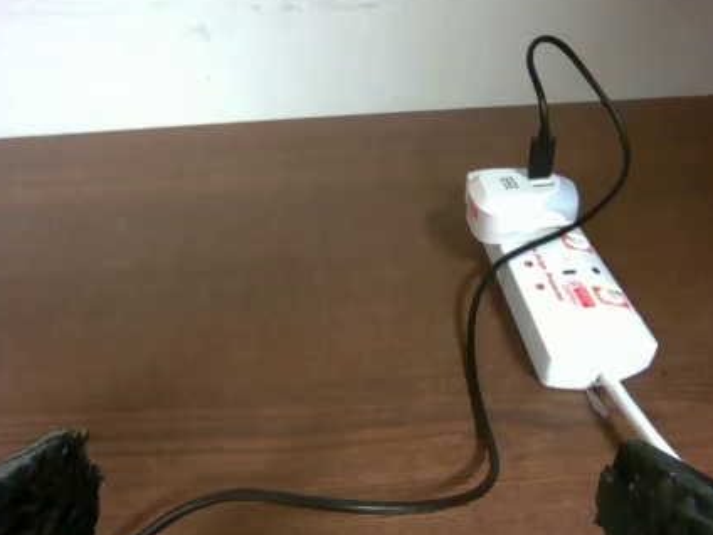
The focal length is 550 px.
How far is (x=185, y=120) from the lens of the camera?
591 mm

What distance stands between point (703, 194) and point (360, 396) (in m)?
0.352

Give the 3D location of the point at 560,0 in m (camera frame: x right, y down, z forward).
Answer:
(0.206, -0.269, 0.546)

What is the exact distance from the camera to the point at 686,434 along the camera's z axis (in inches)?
10.78

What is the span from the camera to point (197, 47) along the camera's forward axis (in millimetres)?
545

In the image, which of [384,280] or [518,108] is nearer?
[384,280]

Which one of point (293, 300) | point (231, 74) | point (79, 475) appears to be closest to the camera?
point (79, 475)

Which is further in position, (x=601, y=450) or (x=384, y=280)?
(x=384, y=280)

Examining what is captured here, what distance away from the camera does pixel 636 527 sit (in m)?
0.086

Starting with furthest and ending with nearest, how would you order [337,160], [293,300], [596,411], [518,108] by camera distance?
[518,108] → [337,160] → [293,300] → [596,411]

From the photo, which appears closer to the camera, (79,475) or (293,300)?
(79,475)

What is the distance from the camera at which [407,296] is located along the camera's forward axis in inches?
14.28

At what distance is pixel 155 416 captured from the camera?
29.2 cm

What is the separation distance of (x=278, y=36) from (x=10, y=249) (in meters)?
0.316

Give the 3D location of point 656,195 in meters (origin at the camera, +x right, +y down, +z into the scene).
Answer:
(0.250, -0.060, 0.453)

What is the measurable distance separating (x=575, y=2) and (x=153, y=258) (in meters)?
0.477

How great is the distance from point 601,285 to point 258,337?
211 mm

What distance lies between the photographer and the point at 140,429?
0.286 metres

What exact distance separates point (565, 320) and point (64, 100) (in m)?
0.538

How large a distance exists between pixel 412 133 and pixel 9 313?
0.389 meters

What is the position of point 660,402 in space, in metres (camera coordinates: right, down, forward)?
(0.161, 0.072, 0.290)

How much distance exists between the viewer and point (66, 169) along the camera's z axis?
0.524 metres

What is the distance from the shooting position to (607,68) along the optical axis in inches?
23.29
